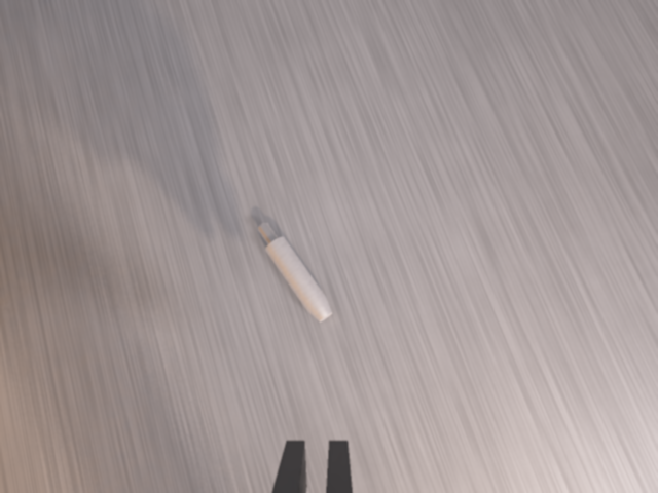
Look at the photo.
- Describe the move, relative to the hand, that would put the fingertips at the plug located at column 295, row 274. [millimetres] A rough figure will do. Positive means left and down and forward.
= +14, -33, +81
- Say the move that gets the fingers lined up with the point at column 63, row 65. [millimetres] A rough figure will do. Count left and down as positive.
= +145, -130
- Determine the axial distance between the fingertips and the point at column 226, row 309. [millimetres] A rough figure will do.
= 87
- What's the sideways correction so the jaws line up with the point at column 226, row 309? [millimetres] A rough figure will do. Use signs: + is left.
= +47
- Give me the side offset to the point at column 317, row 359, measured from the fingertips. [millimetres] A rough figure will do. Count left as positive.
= +5
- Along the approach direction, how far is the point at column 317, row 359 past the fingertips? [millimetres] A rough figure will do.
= 75
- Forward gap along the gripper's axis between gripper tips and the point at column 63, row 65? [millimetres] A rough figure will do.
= 148
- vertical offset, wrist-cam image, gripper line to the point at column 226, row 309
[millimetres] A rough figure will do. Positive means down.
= -14
